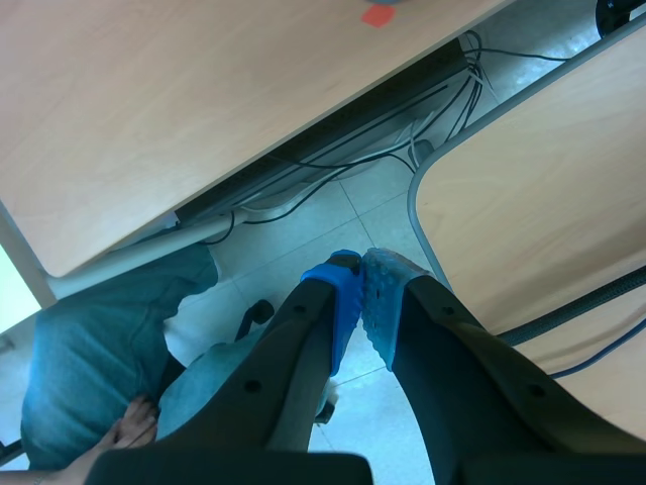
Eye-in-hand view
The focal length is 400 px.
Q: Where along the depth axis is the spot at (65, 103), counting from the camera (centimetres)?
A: 43.2 cm
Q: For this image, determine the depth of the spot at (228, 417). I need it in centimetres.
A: 6.2 cm
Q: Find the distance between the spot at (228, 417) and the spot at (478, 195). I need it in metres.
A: 0.340 m
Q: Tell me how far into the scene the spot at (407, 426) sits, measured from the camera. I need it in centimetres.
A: 127.3 cm
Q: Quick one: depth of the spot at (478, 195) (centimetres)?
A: 35.6 cm
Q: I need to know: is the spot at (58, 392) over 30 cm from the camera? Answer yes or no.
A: yes
